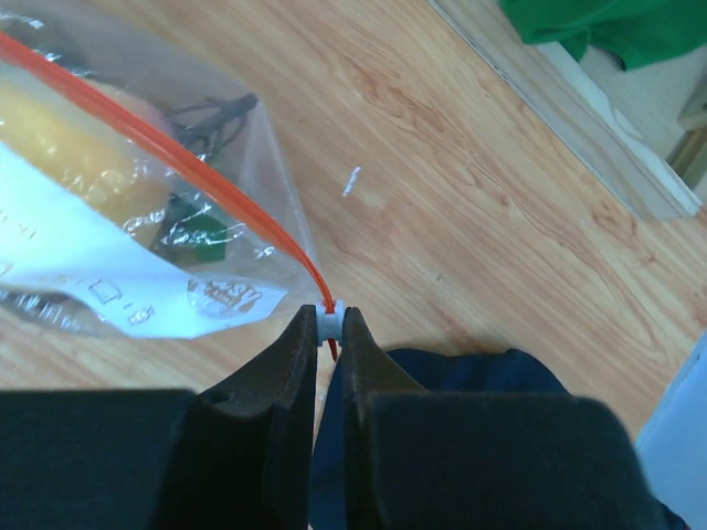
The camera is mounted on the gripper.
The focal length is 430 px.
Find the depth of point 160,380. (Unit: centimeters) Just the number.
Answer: 31.0
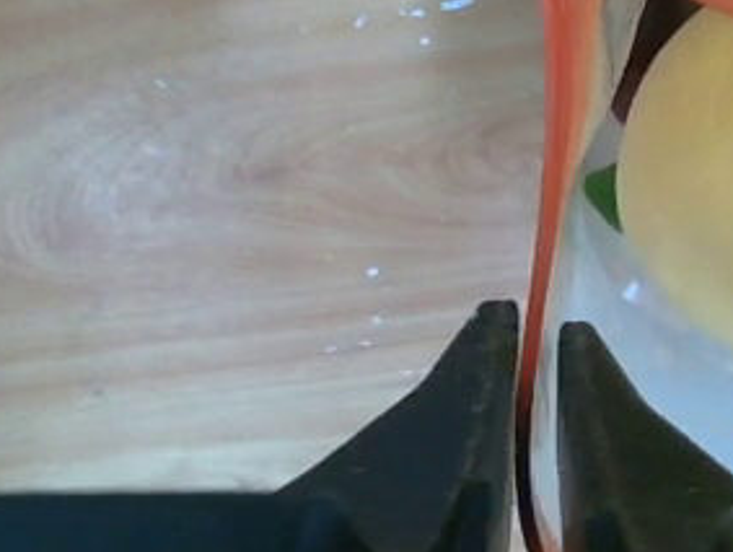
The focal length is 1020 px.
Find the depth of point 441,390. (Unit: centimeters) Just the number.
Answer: 11.1
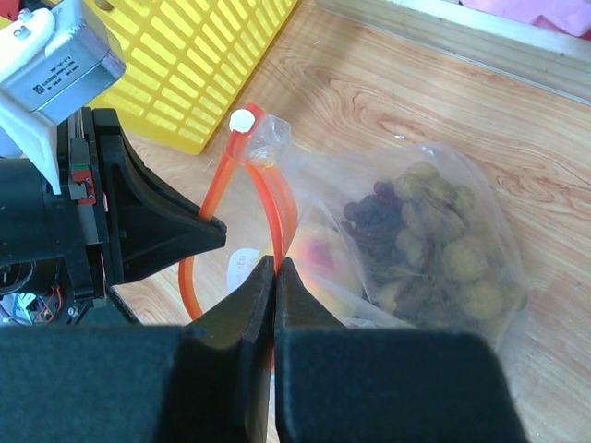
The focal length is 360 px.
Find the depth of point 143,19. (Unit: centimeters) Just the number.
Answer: 30.3
